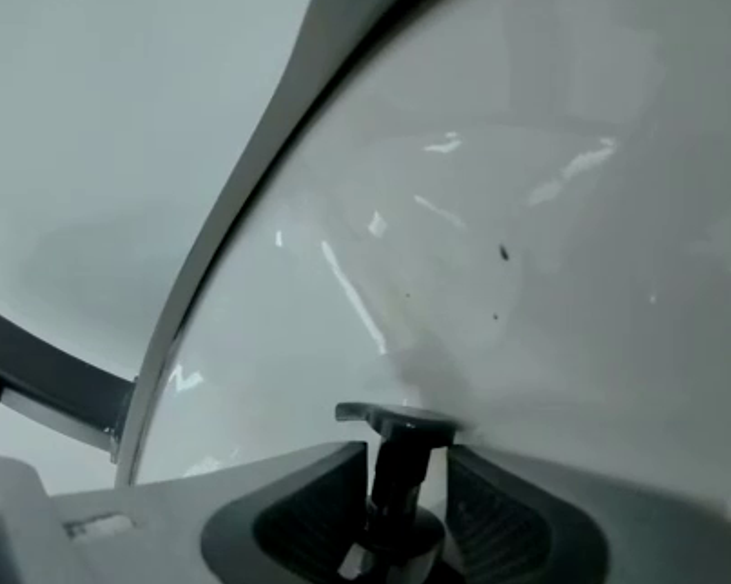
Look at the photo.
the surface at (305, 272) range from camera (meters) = 0.108
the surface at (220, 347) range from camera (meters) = 0.125
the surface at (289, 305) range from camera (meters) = 0.115
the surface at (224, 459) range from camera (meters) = 0.123
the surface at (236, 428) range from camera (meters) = 0.123
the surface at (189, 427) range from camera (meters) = 0.128
